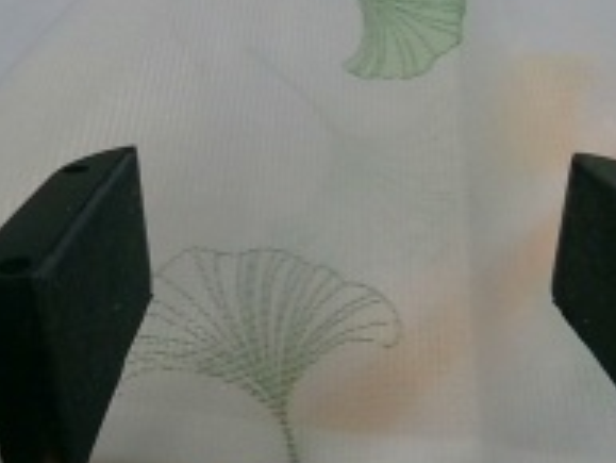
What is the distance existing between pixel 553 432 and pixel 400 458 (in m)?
0.031

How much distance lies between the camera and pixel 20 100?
7.48 inches

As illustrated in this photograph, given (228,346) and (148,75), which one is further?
(148,75)

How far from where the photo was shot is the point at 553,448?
0.437ft

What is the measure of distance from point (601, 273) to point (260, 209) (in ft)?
0.292

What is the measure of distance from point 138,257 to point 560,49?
0.450 feet

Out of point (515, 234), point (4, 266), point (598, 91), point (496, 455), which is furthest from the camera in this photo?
point (598, 91)

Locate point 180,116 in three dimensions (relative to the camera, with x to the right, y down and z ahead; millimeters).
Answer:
(-34, -31, 184)

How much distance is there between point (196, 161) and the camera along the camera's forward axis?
17.6cm

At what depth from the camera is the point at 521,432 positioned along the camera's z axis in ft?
0.443

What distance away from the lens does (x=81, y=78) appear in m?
0.193

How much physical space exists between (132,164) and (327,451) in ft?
0.219

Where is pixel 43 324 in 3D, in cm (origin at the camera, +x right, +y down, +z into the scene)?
(-2.8, 1.0, 7.4)

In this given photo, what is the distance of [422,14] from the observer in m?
0.199

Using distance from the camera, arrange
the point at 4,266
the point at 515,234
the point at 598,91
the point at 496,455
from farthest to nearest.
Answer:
the point at 598,91 > the point at 515,234 > the point at 496,455 > the point at 4,266

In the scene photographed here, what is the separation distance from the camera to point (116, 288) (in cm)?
9.5

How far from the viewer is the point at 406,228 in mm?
162

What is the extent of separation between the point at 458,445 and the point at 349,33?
0.118 m

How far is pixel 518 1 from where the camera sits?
19.9 cm

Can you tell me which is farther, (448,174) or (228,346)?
(448,174)

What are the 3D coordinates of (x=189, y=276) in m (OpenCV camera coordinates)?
(-0.027, 0.010, 0.159)

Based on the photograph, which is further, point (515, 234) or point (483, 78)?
point (483, 78)
